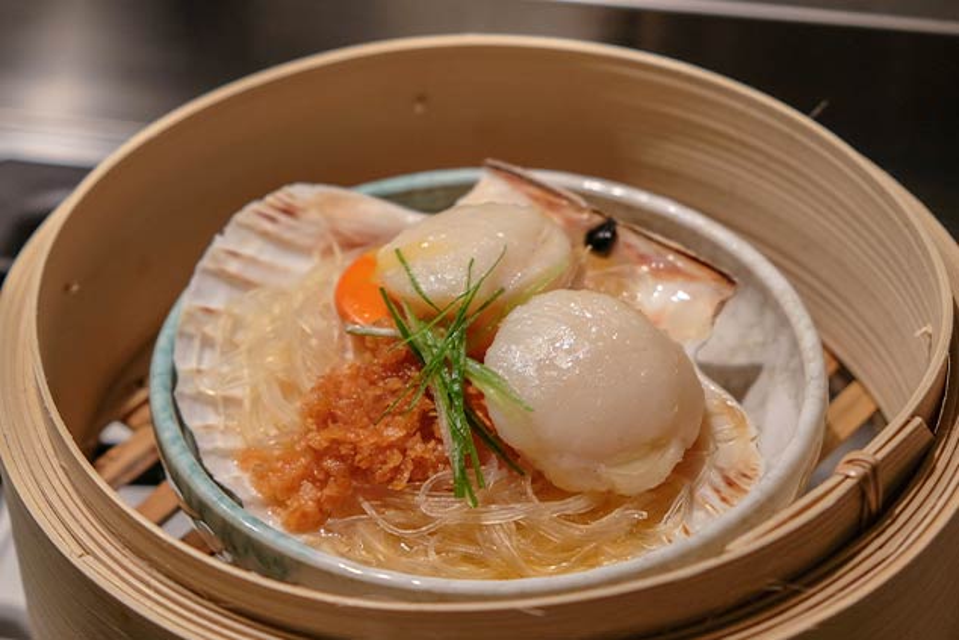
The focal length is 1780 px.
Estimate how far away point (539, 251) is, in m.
0.397
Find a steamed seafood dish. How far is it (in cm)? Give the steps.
Pixel: (460, 380)
Edge pixels: (179, 335), (751, 425)
Apparent size = √((751 - 179)² + (425 - 335)²) = 579 px
True size ≈ 12.3 cm
Depth = focal length × true size / apparent size = 1780 × 12.3 / 579 = 37.8 cm
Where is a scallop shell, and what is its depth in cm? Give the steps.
Pixel: (369, 223)
Edge pixels: (188, 286), (737, 404)
Apparent size = √((737 - 188)² + (404 - 286)²) = 562 px
True size ≈ 13.5 cm
Depth = focal length × true size / apparent size = 1780 × 13.5 / 562 = 42.8 cm
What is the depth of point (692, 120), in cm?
45.0
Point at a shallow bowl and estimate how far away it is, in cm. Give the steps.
Pixel: (731, 356)
Edge pixels: (186, 510), (817, 342)
Apparent size = √((817 - 186)² + (510 - 342)²) = 653 px
True size ≈ 14.7 cm
Depth = focal length × true size / apparent size = 1780 × 14.7 / 653 = 40.1 cm
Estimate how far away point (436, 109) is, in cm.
47.0
